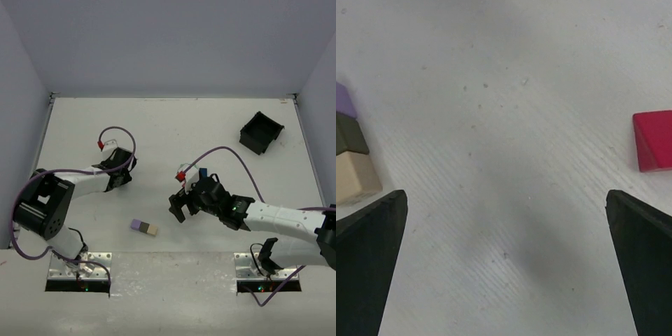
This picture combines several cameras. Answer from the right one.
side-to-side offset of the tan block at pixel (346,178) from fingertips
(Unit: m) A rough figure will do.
left: 0.11
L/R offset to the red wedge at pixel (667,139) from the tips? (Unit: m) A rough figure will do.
right: 0.10
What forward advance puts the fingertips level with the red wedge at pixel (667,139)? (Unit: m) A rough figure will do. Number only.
0.05
